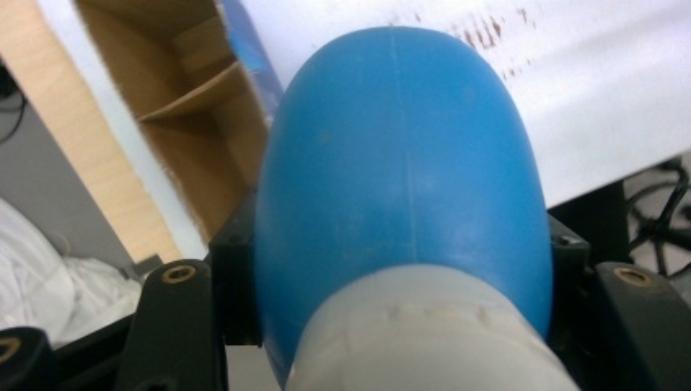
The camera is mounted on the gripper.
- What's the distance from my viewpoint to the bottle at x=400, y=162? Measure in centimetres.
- Estimated at 6.5 cm.
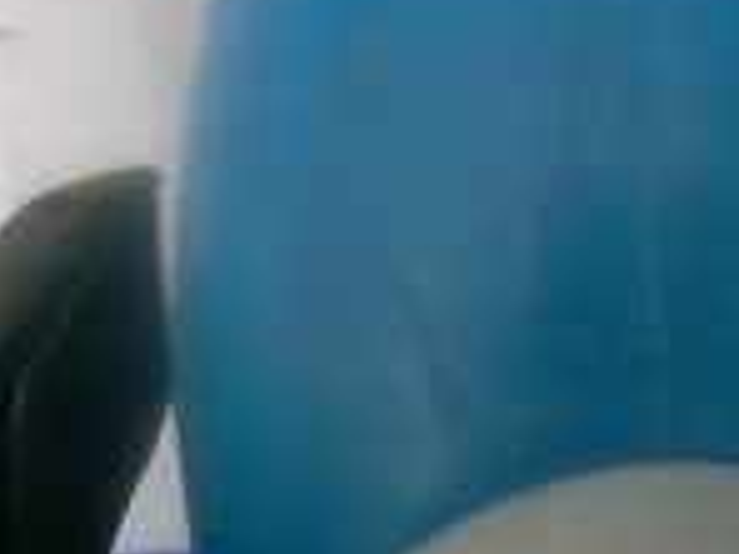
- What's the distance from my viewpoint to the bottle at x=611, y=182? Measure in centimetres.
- Estimated at 6.6 cm.
